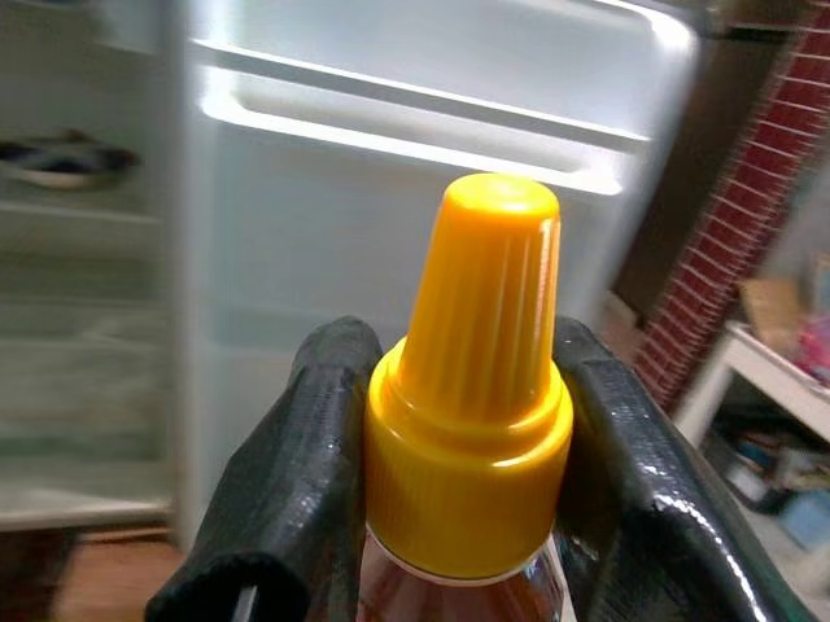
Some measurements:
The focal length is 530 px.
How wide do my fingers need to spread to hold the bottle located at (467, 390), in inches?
1
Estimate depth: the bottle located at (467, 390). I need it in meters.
0.06
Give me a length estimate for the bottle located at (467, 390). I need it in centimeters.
6
